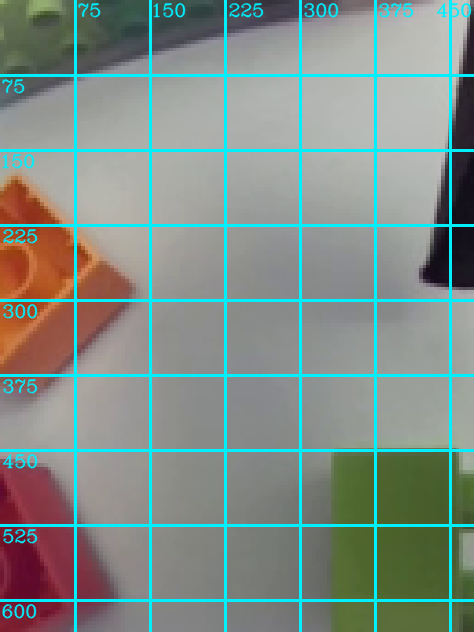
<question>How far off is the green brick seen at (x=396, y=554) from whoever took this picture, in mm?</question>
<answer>97 millimetres</answer>
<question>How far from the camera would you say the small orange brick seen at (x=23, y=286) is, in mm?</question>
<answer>138 millimetres</answer>
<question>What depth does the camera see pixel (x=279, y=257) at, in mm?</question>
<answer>148 millimetres</answer>
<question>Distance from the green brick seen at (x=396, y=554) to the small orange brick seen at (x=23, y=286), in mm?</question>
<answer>87 millimetres</answer>
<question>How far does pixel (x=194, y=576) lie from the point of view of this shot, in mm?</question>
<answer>134 millimetres</answer>
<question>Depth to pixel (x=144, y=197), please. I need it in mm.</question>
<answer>161 millimetres</answer>
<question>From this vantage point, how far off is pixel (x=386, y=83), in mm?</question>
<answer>154 millimetres</answer>
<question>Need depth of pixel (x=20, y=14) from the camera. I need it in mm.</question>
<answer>147 millimetres</answer>
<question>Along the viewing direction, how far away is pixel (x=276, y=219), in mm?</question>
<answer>151 millimetres</answer>
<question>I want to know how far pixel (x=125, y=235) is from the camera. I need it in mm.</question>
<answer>159 millimetres</answer>
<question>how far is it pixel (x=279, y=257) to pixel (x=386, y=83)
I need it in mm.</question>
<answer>48 millimetres</answer>
